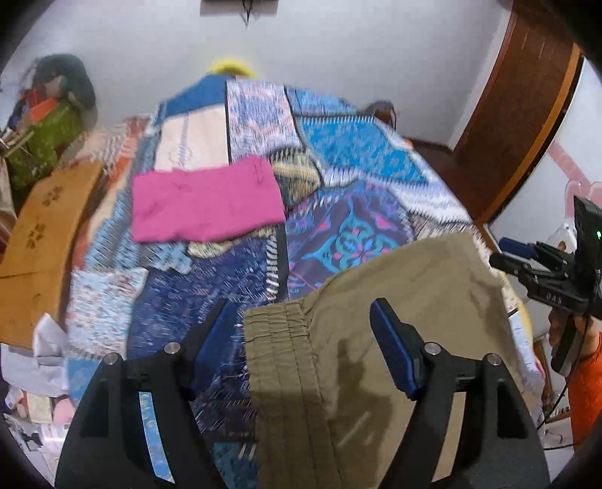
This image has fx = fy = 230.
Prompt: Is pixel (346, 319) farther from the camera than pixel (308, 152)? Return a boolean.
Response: False

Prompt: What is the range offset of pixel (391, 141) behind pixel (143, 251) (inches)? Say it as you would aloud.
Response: Nine inches.

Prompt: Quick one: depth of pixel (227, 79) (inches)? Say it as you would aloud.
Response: Twenty-one inches.

